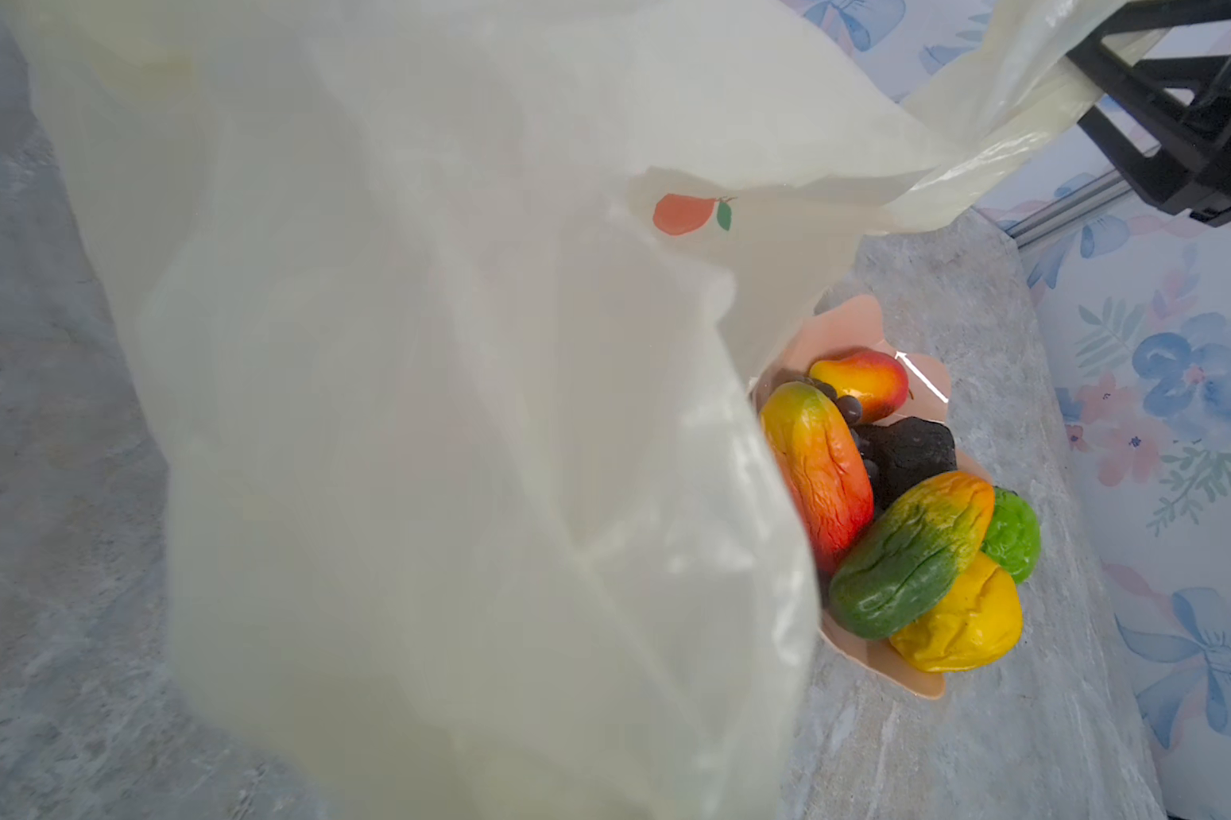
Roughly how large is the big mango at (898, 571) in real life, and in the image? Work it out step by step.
Physical span ≈ 11.7 cm
Opposite edges: (849, 630), (978, 477)
Span in the image = √((978 − 849)² + (630 − 477)²) = 200 px
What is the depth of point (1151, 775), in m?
0.577
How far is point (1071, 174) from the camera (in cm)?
77.5
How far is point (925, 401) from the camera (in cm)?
44.8
